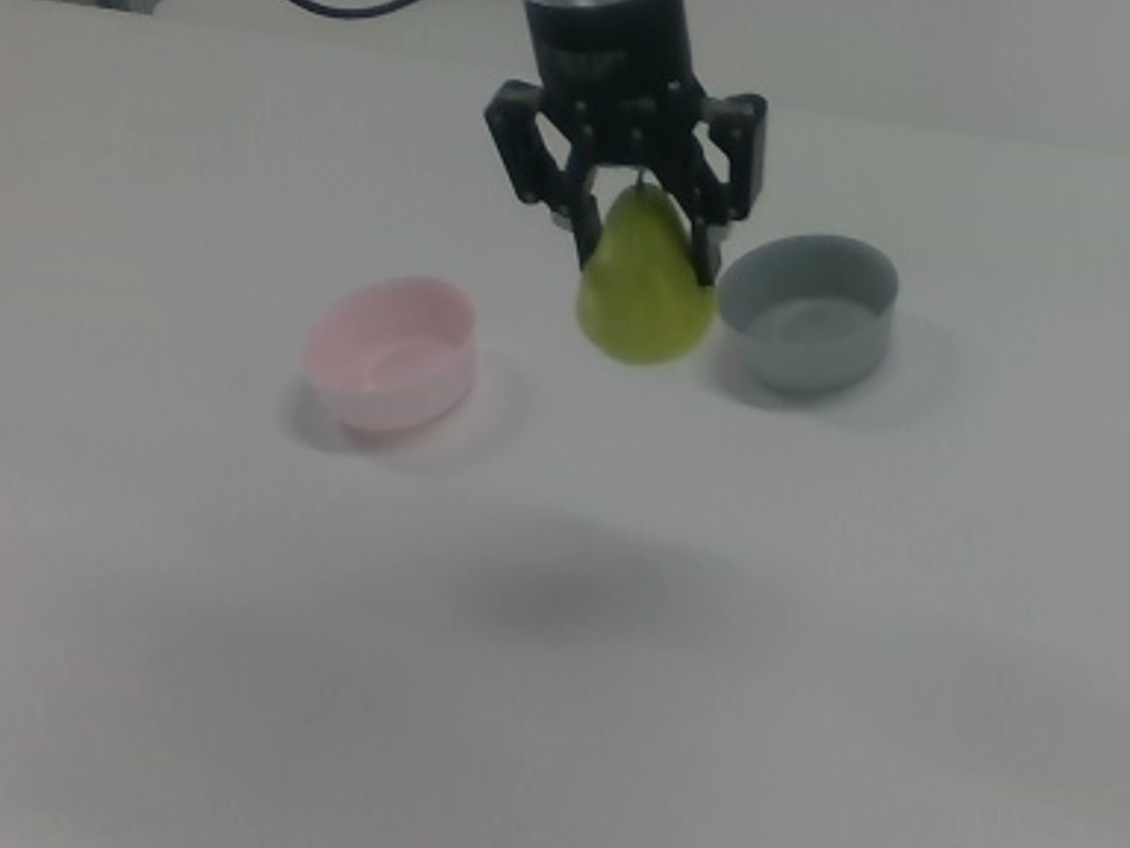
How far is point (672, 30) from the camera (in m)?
0.82
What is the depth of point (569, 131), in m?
0.88
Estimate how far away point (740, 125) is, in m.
0.84
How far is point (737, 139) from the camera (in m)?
0.85
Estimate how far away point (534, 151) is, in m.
0.90
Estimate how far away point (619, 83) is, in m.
0.82
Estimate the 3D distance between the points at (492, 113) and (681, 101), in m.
0.10
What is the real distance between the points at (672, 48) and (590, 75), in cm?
4.1
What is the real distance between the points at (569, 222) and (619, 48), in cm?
13.7
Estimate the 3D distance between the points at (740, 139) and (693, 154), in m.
0.04
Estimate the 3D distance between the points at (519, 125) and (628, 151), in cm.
5.7
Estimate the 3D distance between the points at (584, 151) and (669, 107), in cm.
5.3
